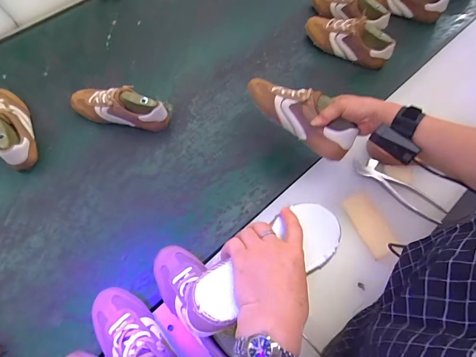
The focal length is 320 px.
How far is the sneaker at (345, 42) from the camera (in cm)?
84.3
